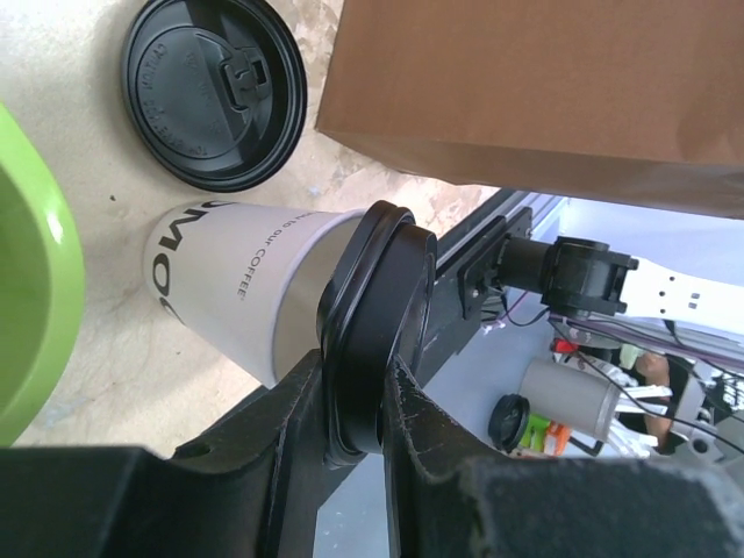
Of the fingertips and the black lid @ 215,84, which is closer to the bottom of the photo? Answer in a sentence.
The fingertips are nearer the bottom of the photo than the black lid @ 215,84.
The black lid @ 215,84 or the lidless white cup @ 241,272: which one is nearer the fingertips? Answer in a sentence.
The hand is nearer to either the black lid @ 215,84 or the lidless white cup @ 241,272, and that one is the lidless white cup.
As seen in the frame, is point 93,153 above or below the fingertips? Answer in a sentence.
Point 93,153 appears above the fingertips in the frame.
